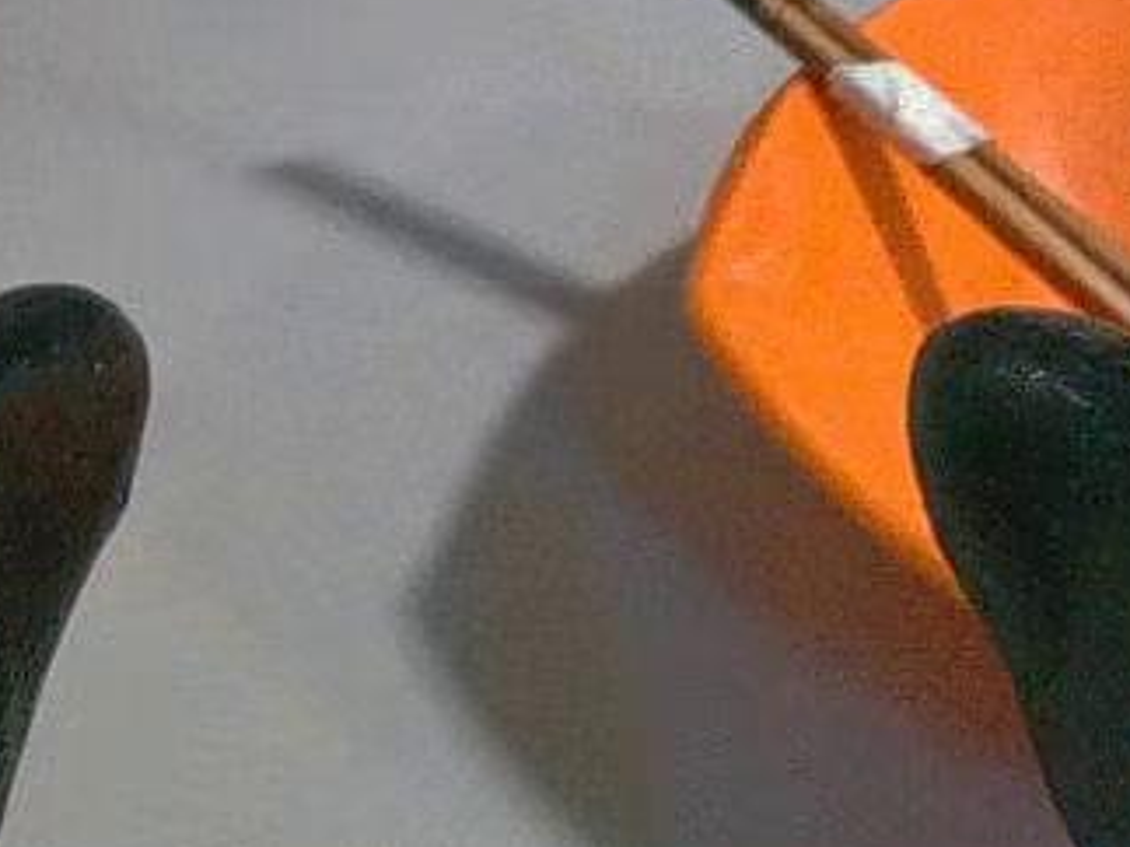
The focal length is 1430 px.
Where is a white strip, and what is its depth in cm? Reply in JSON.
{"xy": [879, 92], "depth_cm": 23.7}
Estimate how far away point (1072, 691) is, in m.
0.082
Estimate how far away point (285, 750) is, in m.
0.211
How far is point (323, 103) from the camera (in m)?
0.364
